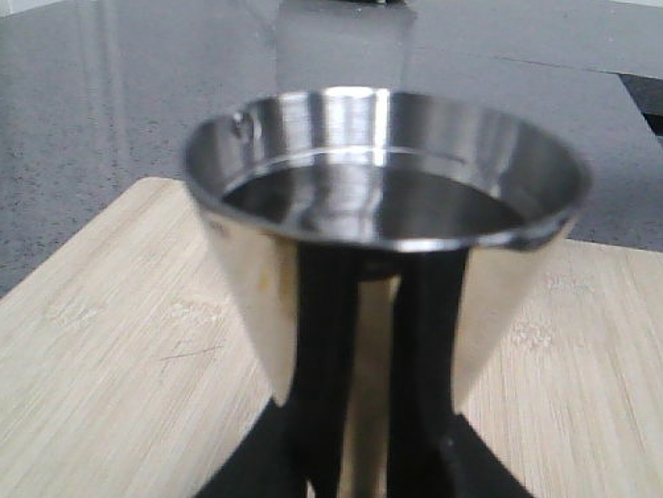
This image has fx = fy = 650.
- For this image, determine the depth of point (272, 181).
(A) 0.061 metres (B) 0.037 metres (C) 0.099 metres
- (C)
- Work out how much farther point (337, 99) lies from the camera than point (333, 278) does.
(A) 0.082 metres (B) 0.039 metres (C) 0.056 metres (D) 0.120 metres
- (B)
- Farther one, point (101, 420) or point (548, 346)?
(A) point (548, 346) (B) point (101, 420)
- (A)
